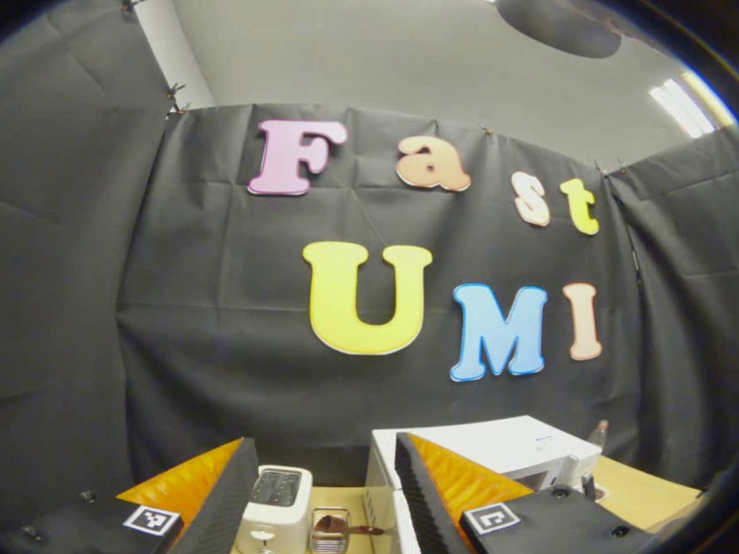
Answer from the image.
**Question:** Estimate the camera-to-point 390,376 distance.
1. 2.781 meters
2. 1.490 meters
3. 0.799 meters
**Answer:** 3

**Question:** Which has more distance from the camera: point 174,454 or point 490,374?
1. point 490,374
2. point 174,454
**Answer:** 1

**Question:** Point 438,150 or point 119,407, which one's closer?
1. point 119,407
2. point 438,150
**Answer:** 1

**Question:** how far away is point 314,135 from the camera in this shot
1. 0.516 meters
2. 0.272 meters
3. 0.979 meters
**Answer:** 3

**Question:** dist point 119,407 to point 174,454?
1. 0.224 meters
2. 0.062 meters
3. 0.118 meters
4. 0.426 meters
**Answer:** 1

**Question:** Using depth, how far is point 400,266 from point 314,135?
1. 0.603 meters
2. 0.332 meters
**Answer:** 1

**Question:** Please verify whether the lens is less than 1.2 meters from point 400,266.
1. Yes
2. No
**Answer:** 1

